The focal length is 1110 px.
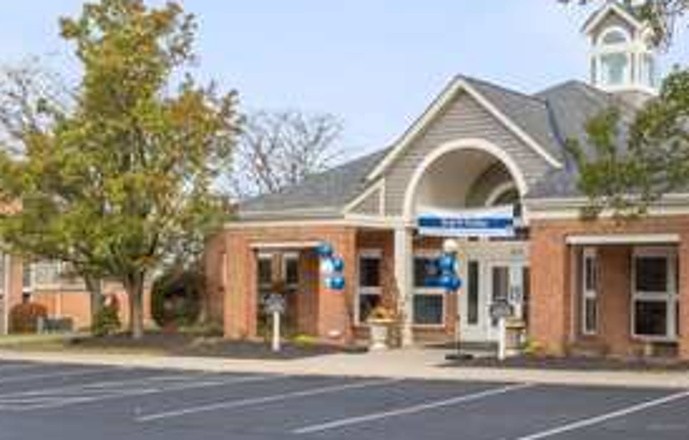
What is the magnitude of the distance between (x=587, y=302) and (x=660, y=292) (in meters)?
1.89

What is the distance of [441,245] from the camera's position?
28.8m

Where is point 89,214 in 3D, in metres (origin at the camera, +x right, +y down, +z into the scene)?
(-6.48, -0.11, 29.52)

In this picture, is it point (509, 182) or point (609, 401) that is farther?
point (509, 182)

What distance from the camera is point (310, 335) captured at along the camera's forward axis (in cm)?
2868

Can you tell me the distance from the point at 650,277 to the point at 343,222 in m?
7.83

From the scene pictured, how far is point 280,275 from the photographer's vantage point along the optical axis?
3076cm

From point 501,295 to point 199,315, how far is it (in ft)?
43.7

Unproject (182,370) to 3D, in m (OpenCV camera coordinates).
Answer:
(-3.23, 3.06, 22.83)

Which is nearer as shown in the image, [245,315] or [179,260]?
[245,315]

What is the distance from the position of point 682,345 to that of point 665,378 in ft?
10.6

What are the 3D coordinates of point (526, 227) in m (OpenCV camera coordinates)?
(4.17, 0.17, 24.96)

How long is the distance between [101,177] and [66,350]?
4723 millimetres

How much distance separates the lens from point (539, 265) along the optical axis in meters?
23.7

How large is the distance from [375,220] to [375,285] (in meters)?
2.59

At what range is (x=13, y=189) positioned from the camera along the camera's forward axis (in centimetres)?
3044

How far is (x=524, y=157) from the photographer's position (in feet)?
83.0

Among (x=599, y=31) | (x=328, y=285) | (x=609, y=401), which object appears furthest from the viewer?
(x=599, y=31)

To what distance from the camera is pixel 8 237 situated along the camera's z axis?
30.4 metres

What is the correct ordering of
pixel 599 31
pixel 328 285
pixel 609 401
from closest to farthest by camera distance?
pixel 609 401 → pixel 328 285 → pixel 599 31

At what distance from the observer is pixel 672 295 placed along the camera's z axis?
23.0 metres

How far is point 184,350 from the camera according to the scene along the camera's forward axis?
91.2ft
